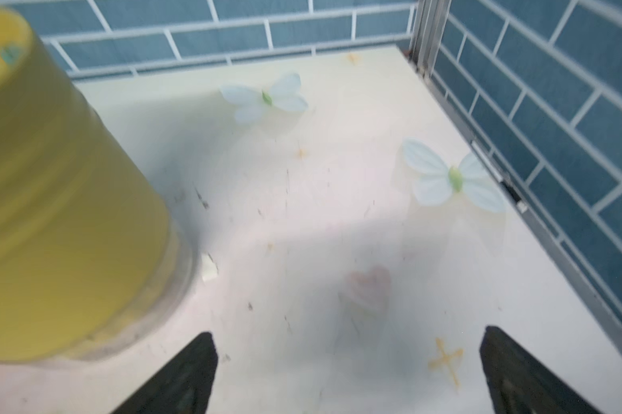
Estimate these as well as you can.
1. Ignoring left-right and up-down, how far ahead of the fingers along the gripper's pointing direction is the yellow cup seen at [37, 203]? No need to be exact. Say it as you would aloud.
Two centimetres
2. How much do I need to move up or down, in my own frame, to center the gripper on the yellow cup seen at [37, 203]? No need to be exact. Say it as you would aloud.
Four centimetres up
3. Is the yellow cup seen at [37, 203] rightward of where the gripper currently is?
No
